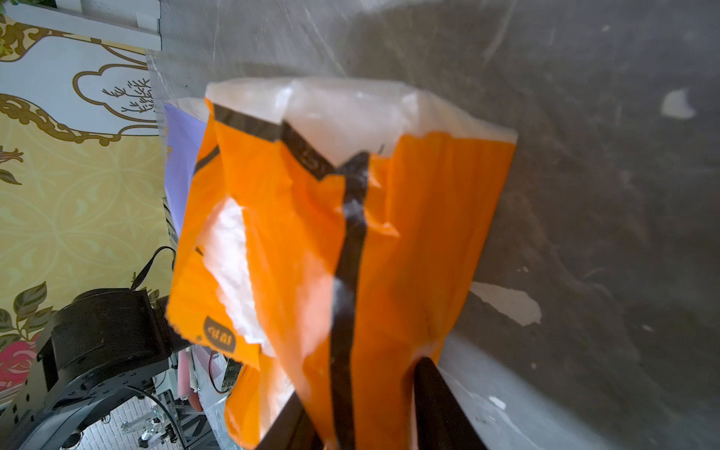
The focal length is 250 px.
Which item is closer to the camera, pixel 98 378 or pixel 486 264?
pixel 486 264

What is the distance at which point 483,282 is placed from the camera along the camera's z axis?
102mm

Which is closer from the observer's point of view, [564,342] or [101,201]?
[564,342]

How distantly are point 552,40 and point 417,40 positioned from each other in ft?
0.154

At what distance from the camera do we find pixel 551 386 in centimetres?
9.2

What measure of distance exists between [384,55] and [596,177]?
3.56 inches

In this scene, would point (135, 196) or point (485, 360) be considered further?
point (135, 196)

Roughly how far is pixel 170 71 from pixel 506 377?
446 mm

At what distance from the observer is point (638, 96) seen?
0.065 m

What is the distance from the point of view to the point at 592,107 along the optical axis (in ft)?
0.233

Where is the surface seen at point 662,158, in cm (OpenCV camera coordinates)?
(7.5, -1.6, 6.4)

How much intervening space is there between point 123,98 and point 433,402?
60.8cm

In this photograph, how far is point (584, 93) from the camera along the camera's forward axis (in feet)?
0.235

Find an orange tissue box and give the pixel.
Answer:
(350, 234)

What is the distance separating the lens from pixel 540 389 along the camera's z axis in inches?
3.74

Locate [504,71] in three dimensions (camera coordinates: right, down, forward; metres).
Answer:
(0.045, -0.048, 0.083)

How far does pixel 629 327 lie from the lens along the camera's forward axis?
0.245 feet

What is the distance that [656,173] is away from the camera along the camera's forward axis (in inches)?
2.57
